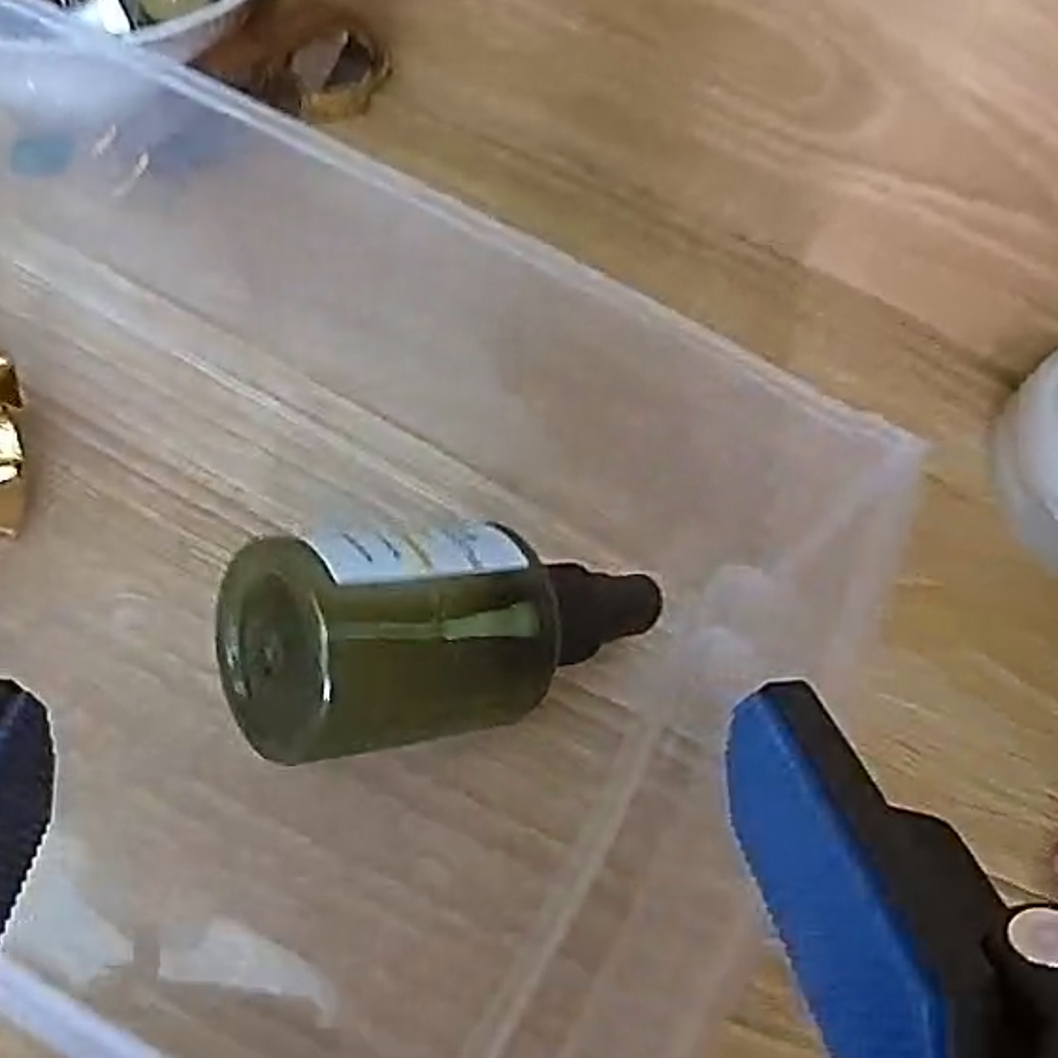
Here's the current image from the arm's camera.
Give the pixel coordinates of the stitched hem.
stitched hem not visible
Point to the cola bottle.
no cola bottle in this image
